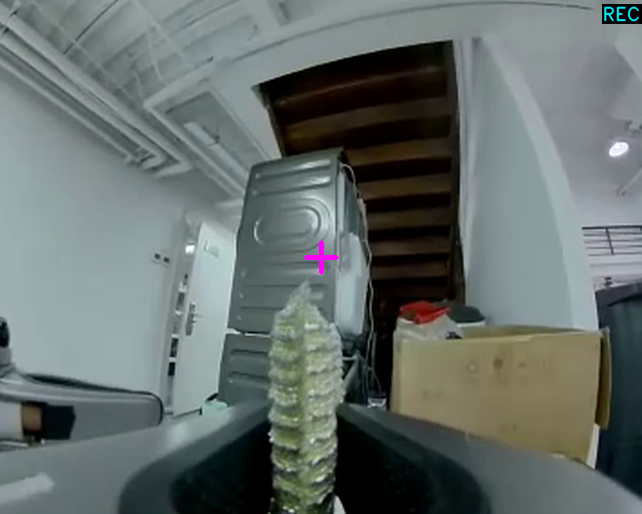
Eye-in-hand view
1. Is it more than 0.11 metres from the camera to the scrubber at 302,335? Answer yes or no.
no
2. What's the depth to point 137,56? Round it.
roughly 1.4 metres
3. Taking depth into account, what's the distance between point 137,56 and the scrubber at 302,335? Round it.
roughly 2.3 metres
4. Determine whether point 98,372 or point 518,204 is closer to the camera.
point 518,204
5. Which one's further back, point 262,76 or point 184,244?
point 184,244
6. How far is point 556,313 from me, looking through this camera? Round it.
roughly 0.8 metres
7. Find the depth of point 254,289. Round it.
roughly 1.1 metres
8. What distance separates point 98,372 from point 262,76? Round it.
roughly 2.4 metres
